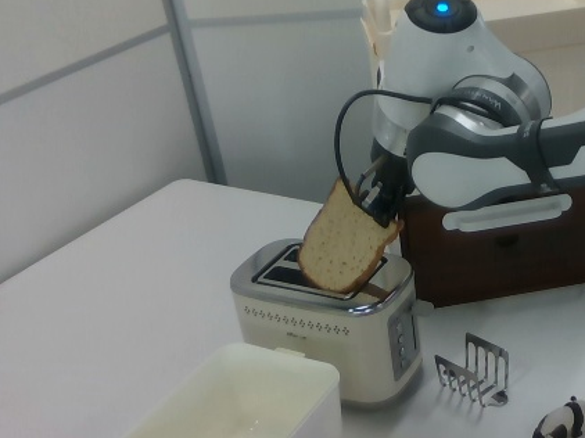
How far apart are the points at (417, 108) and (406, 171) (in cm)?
10.9
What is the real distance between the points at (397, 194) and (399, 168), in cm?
6.7
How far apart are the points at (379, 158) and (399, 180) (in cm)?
3.6
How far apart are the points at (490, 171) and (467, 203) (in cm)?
5.1
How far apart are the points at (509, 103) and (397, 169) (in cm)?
19.9
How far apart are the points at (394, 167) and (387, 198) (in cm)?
8.9
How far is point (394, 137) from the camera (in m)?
0.928
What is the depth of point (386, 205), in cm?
107.5
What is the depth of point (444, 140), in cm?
78.6
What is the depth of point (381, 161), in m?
0.982
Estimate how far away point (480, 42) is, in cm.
82.2
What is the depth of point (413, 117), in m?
0.896
